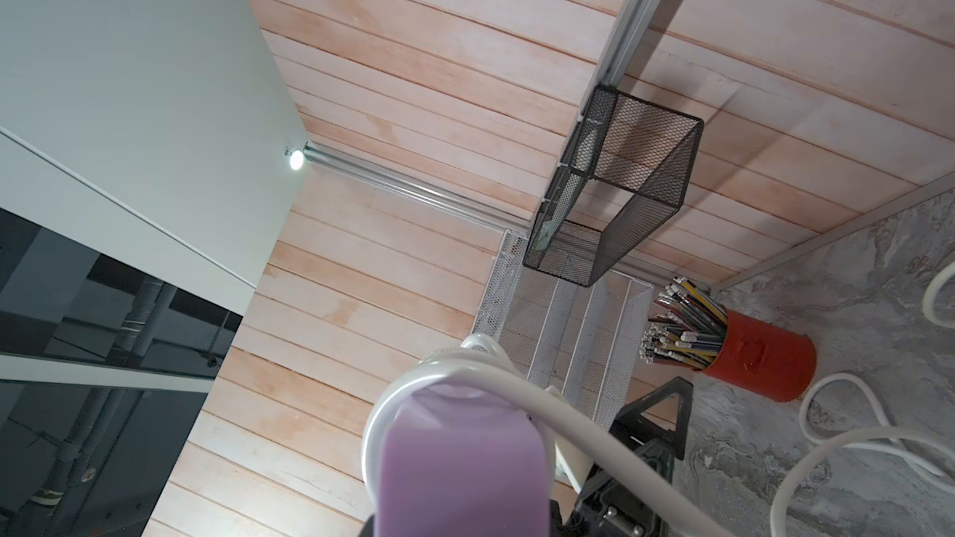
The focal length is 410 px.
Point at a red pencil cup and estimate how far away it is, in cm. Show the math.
Position in the image: (766, 359)
Opposite edges: (723, 344), (812, 376)
Size in pixels = sqrt((812 - 723)^2 + (376 - 344)^2) = 95 px
True size: about 11.4 cm
Depth = focal length * true size / size in pixels = 410 * 11.4 / 95 = 49.2 cm
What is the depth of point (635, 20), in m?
0.399
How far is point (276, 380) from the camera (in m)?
0.876
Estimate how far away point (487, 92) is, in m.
0.617
